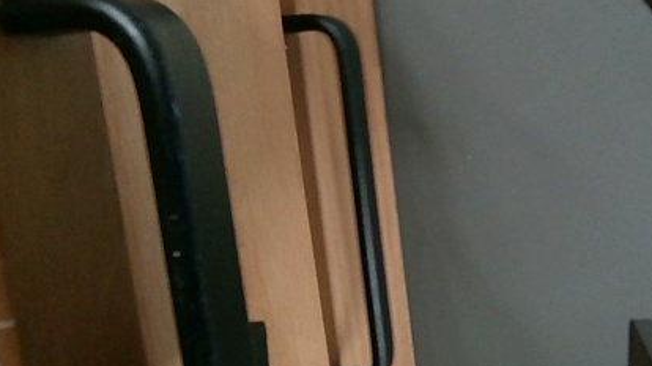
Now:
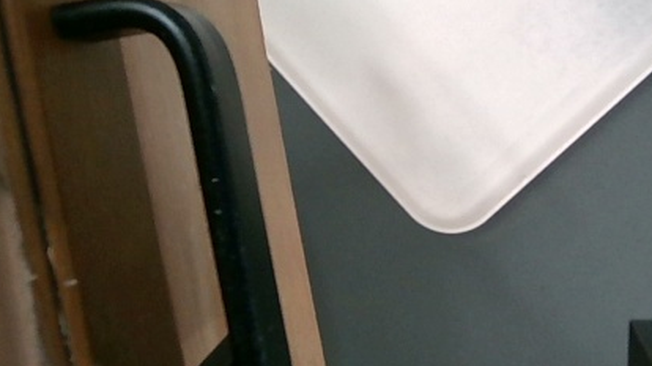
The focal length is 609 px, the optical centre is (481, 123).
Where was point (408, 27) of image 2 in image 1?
out of view
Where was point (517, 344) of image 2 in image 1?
out of view
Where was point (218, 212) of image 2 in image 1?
on the gripper
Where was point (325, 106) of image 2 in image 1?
out of view
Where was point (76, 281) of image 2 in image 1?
moved
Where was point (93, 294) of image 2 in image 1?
moved
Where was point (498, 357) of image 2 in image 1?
out of view
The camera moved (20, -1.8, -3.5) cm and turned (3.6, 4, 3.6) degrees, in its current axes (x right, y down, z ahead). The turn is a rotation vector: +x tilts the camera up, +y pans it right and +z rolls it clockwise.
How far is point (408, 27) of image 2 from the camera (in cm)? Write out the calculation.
In image 1: out of view, so can't triangulate
Depth by eye ≈ 38.8 cm
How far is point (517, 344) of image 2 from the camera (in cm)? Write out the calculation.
In image 1: out of view, so can't triangulate
Depth by eye ≈ 40.2 cm
